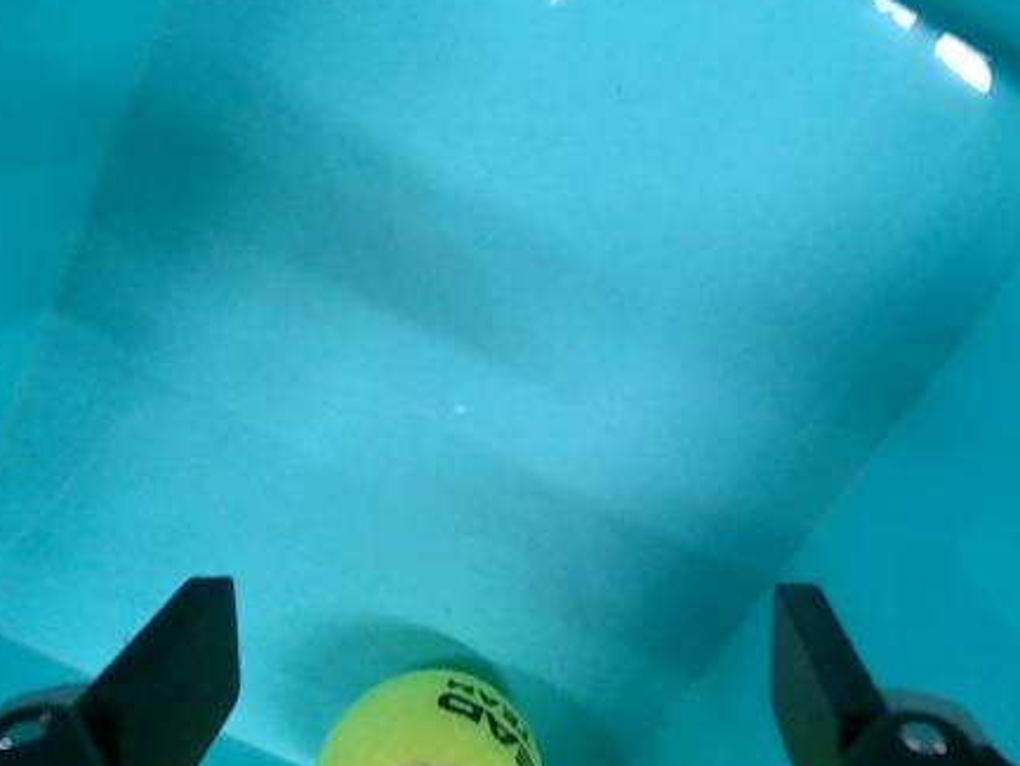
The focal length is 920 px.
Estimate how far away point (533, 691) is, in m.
0.28
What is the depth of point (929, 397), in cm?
23.8
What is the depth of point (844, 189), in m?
0.22
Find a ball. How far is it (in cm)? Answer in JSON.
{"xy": [429, 760], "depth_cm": 23.5}
